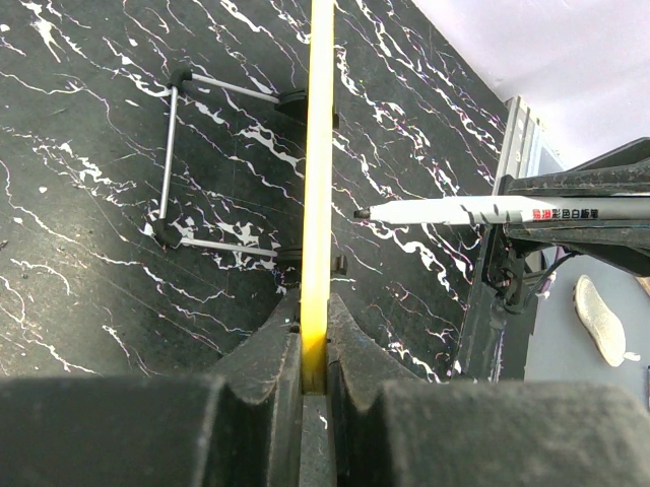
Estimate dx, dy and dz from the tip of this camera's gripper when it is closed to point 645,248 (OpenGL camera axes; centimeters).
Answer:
(11.4, 1.8, 0.0)

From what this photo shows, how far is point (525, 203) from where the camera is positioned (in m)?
0.16

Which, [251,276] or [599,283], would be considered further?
[599,283]

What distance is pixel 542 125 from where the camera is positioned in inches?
31.09

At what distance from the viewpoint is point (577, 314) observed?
2.234 feet

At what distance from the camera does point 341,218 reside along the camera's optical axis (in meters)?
0.45

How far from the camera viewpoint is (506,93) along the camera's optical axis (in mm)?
761

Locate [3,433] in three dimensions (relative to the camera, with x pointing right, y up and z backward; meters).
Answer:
(-0.022, -0.013, -0.030)

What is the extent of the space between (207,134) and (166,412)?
38.0 centimetres

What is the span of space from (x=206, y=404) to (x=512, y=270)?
0.61 metres

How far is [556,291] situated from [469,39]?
42.0 centimetres

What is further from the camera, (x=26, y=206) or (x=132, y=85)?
(x=132, y=85)

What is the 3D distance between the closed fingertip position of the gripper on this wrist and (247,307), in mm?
222

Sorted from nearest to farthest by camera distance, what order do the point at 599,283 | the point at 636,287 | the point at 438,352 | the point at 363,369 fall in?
1. the point at 363,369
2. the point at 438,352
3. the point at 599,283
4. the point at 636,287

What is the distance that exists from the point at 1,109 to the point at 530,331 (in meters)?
0.62

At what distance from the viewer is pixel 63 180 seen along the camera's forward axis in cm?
30.5

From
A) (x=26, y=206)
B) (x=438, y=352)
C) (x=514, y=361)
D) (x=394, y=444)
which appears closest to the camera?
(x=394, y=444)

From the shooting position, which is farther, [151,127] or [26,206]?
[151,127]

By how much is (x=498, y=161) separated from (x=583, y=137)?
0.775ft

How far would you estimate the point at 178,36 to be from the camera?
0.40 metres

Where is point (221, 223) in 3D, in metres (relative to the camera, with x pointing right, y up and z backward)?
(-0.087, 0.017, -0.369)

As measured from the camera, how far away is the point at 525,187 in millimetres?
163

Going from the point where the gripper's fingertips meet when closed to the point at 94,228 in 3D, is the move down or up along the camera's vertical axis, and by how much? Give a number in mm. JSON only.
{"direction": "up", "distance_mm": 30}

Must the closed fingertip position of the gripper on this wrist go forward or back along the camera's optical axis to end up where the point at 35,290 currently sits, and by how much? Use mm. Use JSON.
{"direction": "forward", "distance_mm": 128}

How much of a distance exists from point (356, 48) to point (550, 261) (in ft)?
1.36

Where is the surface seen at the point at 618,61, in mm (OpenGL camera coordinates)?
(443, 276, -663)

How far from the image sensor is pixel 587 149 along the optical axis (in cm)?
79.8
